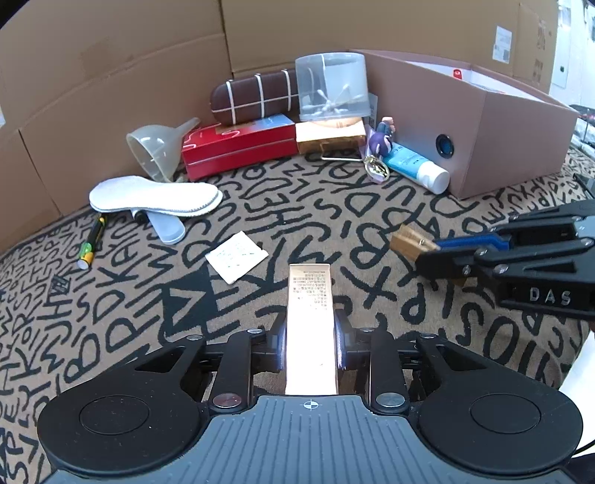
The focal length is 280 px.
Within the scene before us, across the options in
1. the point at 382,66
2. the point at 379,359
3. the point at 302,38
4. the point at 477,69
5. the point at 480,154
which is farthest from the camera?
the point at 477,69

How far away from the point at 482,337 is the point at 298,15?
0.436 m

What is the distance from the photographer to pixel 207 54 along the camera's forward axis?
29.2 centimetres

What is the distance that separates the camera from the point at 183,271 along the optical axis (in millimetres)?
224

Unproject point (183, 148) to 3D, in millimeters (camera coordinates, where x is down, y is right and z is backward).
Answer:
(-124, -149, -292)

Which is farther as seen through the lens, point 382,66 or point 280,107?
point 280,107

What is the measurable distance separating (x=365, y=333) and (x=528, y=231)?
0.132 meters

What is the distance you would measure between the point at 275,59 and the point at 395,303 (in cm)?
36.4

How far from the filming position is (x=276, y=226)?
0.248 m

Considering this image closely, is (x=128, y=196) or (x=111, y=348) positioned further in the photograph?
(x=128, y=196)

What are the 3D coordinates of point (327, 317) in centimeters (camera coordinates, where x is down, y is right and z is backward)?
(3.1, 0.9, -12.9)

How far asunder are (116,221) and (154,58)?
0.743 ft

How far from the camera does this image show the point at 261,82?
1.013ft

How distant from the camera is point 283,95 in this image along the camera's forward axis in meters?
0.334

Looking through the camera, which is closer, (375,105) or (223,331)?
(223,331)

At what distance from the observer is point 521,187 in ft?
0.907

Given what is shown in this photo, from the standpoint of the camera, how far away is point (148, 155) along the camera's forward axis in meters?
0.331

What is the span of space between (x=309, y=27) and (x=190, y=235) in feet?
1.101

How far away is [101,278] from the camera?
0.735 ft

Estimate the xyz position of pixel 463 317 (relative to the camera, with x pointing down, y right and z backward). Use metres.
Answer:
(0.043, 0.105, -0.163)

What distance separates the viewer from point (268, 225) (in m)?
0.249

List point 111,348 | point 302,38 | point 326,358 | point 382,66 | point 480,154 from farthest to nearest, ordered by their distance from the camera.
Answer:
point 302,38 → point 382,66 → point 480,154 → point 111,348 → point 326,358

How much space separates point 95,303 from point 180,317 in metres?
0.105
